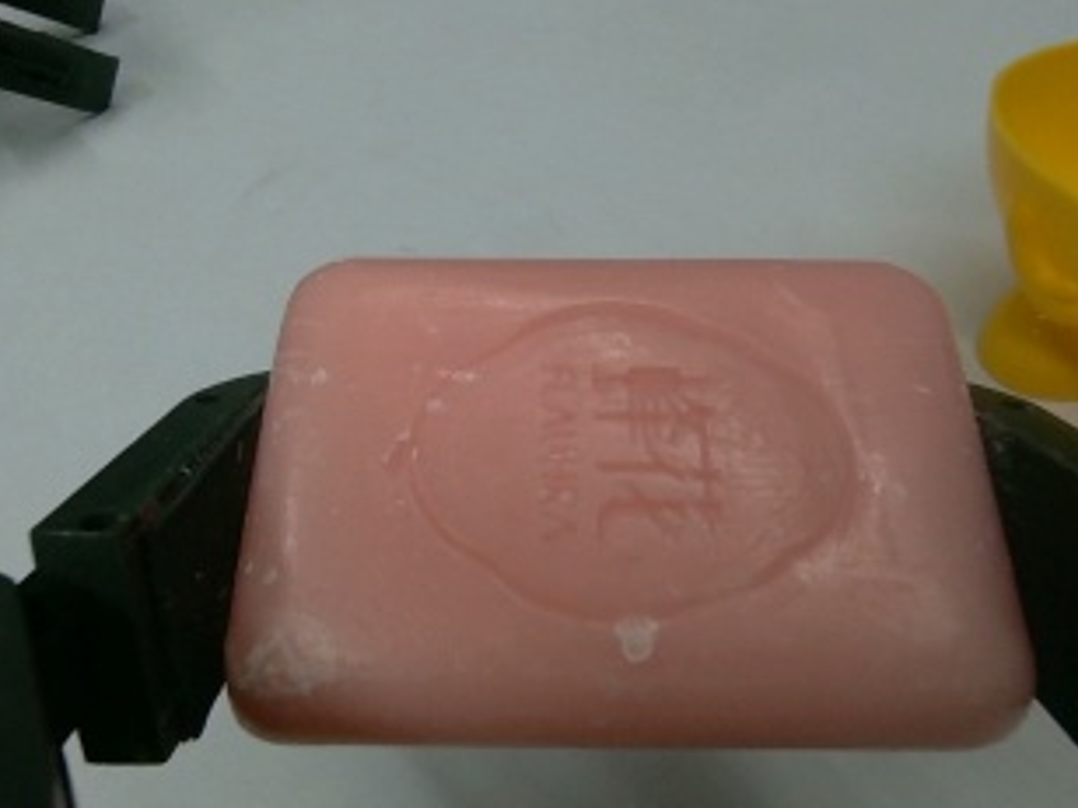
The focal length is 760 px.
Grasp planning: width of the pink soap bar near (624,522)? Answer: About 50 mm.
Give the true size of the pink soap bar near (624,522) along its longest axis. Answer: About 75 mm.
